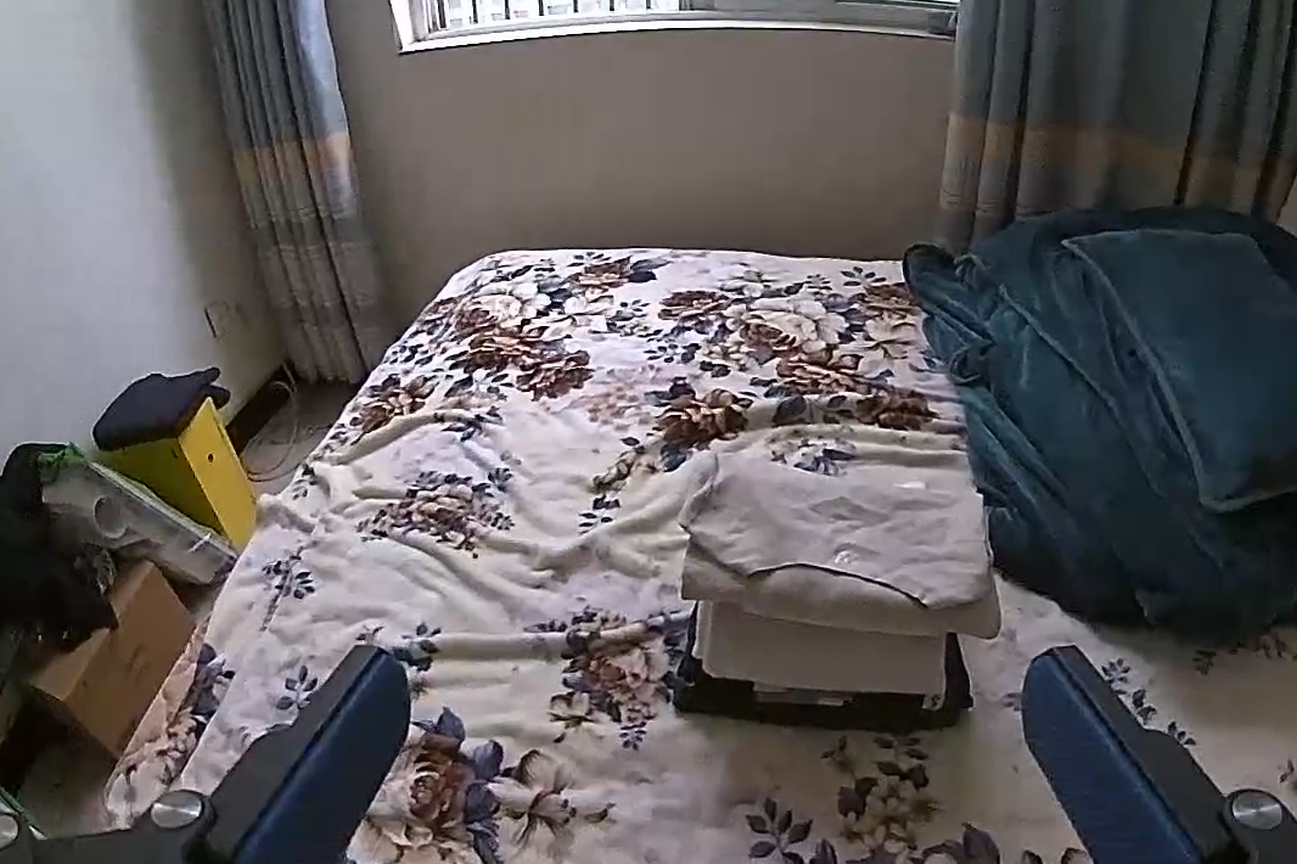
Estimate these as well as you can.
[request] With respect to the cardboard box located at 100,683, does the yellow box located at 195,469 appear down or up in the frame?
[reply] Up
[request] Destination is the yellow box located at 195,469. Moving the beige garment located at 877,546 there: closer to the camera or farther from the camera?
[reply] Farther
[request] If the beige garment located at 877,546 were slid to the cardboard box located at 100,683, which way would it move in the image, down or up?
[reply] Down
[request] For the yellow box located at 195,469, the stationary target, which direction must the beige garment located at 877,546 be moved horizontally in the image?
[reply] Left
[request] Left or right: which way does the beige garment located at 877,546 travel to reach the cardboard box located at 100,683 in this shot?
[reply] Left
